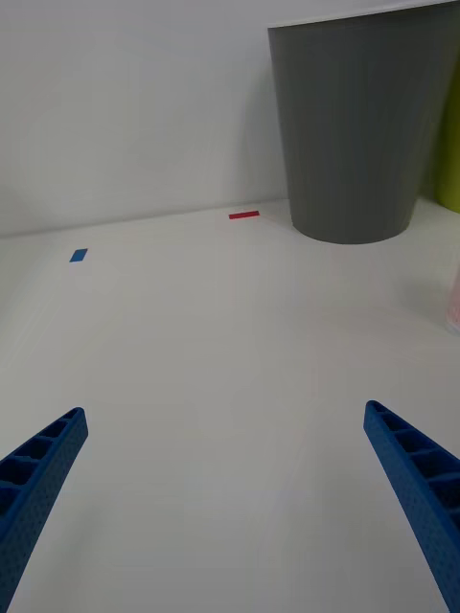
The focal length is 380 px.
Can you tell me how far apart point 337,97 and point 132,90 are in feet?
0.932

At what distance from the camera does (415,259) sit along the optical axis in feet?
1.370

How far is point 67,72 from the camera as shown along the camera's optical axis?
0.481 metres

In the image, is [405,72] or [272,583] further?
[405,72]

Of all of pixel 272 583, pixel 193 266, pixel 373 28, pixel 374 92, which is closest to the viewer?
pixel 272 583

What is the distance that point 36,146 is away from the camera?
530 mm

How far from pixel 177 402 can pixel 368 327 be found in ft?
0.588

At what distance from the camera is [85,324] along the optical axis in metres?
0.390

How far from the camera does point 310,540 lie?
195 millimetres

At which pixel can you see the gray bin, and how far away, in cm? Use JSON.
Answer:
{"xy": [356, 124], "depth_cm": 37.3}

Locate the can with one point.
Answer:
(452, 302)

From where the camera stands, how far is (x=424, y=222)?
485 millimetres

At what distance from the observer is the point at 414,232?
46.6cm

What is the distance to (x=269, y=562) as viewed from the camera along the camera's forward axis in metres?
0.189

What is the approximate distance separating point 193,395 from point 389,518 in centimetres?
15.4

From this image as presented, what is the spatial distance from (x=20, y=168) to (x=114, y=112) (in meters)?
0.165

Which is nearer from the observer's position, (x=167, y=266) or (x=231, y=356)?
(x=231, y=356)

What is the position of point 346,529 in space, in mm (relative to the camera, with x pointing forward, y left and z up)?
(198, -62, -117)

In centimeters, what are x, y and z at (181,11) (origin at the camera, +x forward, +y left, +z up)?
(45.4, 5.7, 36.1)
